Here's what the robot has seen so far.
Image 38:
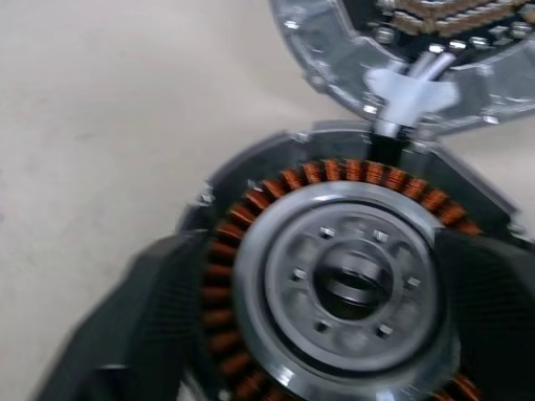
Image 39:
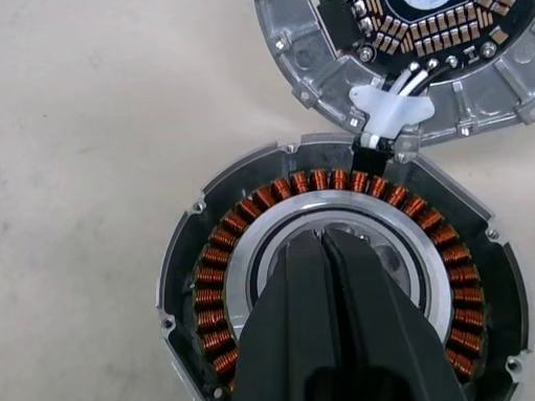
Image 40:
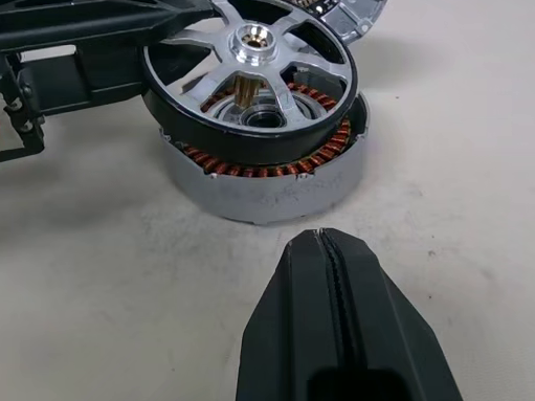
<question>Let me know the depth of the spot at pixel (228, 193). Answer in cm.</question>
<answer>15.3</answer>
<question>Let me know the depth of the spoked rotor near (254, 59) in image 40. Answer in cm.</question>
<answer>15.2</answer>
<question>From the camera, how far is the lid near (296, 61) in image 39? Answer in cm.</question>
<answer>11.9</answer>
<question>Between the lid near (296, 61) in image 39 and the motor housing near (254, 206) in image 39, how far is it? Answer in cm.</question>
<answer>4.4</answer>
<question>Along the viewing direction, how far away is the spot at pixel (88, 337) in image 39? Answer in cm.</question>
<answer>12.7</answer>
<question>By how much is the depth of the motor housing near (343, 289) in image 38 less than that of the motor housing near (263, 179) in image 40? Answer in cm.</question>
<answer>4.6</answer>
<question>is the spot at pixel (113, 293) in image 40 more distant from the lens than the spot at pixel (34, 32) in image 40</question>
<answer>yes</answer>
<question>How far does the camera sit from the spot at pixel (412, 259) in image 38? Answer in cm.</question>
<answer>10.3</answer>
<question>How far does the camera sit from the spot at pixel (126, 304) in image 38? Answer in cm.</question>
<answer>6.4</answer>
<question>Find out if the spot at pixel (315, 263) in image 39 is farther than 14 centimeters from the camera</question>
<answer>no</answer>
